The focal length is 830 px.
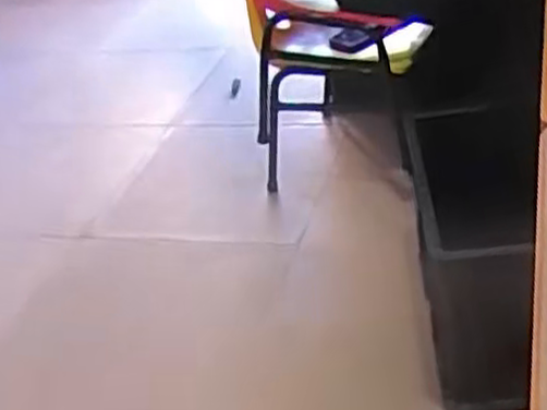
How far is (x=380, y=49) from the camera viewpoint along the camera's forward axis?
187.5 cm

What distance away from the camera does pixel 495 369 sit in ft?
4.145

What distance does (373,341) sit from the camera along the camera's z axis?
1787mm

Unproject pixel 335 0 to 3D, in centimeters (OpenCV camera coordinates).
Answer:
(12.2, -40.6, 162.6)

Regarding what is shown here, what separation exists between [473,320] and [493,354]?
2.74 inches

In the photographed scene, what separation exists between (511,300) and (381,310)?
1.922 feet

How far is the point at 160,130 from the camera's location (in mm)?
2446

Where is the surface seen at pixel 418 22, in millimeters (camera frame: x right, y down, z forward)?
(305, -384, 1706)

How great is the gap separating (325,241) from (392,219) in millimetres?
164

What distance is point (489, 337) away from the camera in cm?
123.2

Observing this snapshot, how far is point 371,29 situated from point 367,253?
47.6 centimetres

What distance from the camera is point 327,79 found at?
1832 millimetres

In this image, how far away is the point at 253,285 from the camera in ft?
6.155

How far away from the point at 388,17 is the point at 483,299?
694mm

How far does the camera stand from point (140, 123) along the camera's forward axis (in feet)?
8.444

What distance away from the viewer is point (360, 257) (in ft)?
5.708

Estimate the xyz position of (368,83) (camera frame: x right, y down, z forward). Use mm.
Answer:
(209, -267, 1803)
